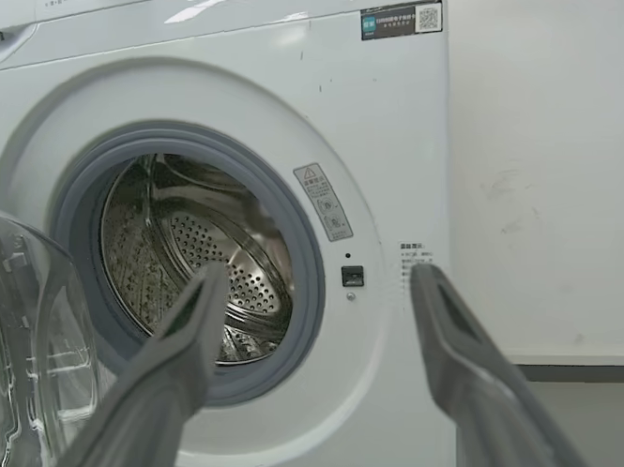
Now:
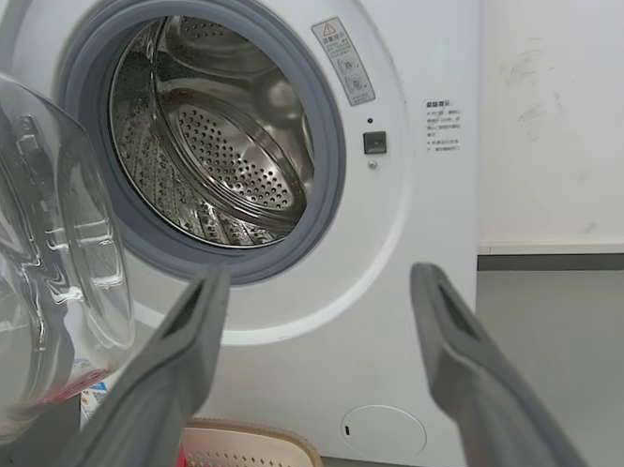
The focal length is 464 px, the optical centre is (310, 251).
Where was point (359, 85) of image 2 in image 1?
[338, 224]
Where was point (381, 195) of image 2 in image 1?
[359, 325]
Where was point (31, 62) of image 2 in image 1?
[28, 185]
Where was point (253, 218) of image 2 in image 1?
[239, 323]
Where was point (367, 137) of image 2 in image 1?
[345, 270]
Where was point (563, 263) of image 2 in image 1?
[552, 373]
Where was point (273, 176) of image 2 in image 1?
[260, 282]
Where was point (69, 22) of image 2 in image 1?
[68, 152]
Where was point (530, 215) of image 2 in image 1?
[516, 324]
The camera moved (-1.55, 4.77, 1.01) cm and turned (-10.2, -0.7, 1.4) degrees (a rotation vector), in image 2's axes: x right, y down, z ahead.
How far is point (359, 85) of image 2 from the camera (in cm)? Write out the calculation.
Same point in image 1: (338, 224)
Lens distortion: small
Without the rotation = (338, 224) rotated by (10.2, 0.7, -1.4) degrees = (343, 139)
Shift in y = 139 − 85 = 54 px
Pixels from centre = 139 − 251 = -112 px
Depth = (focal length × move down − pixels from centre × move ahead) / shift = (464 × 4.77 − (-112) × 1.01) / 54 = (2213.28 − (-113.12)) / 54 = 2326.4 / 54 = 43.1 cm
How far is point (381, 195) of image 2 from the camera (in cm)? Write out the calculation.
Same point in image 1: (359, 325)
Lens distortion: small
Without the rotation = (359, 325) rotated by (10.2, 0.7, -1.4) degrees = (365, 241)
Shift in y = 241 − 195 = 46 px
Pixels from centre = 241 − 251 = -10 px
Depth = (focal length × move down − pixels from centre × move ahead) / shift = (464 × 4.77 − (-10) × 1.01) / 46 = (2213.28 − (-10.1)) / 46 = 2223.38 / 46 = 48.3 cm
